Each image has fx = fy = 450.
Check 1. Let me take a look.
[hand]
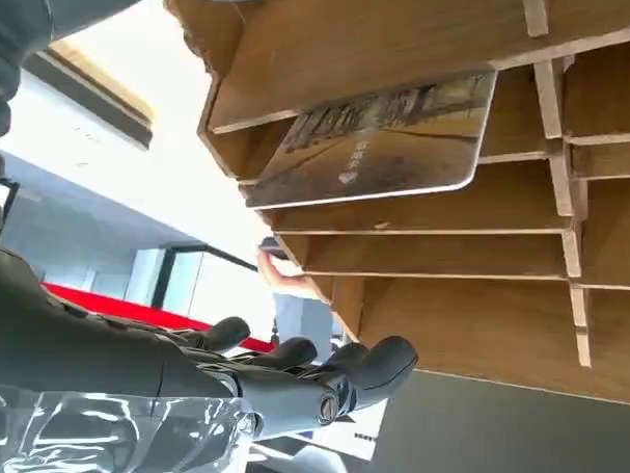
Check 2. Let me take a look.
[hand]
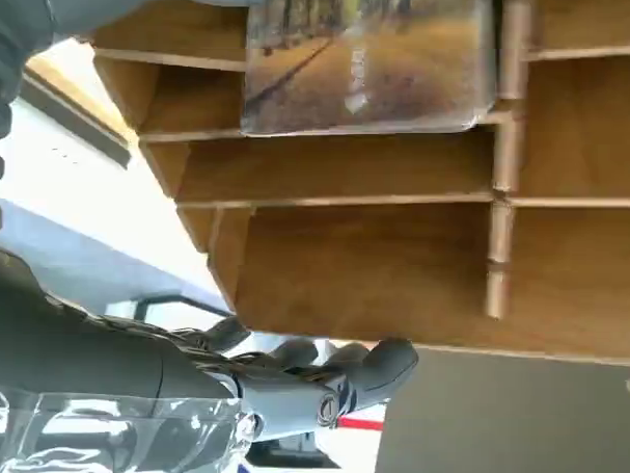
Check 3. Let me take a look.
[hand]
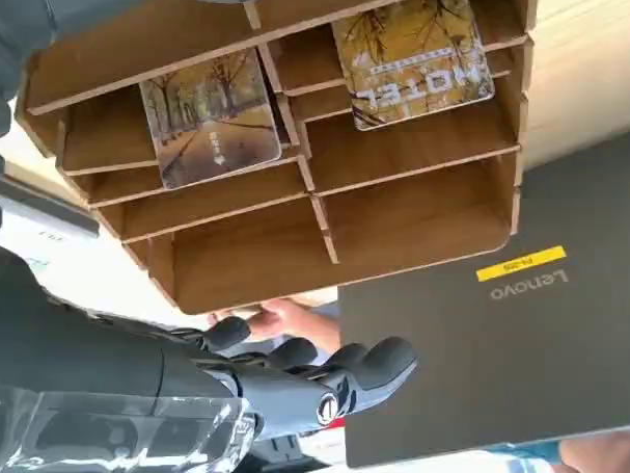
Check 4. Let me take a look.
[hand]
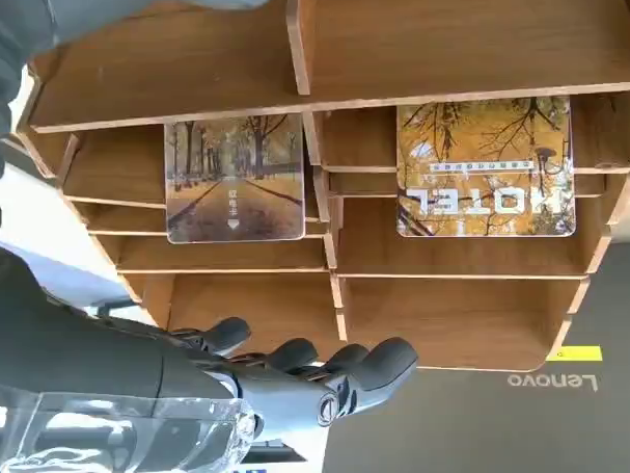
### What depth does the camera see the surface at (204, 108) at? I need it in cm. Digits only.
14.8

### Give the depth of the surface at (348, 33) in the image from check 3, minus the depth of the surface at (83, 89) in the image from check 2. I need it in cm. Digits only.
-8.1

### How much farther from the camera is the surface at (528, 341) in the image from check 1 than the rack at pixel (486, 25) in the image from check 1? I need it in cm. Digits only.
8.3

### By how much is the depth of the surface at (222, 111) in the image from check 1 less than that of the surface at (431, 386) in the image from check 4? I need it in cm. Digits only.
23.8

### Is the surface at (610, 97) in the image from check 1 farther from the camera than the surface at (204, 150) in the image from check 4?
nope

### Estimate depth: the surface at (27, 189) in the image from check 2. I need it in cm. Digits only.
39.3

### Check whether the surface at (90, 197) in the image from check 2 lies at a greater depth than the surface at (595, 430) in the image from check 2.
yep

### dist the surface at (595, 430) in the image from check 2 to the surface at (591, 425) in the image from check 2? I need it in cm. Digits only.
0.3

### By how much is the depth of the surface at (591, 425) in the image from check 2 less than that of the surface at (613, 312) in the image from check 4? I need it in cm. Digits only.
10.9

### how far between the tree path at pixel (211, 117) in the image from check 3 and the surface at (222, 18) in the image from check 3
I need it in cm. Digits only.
4.1

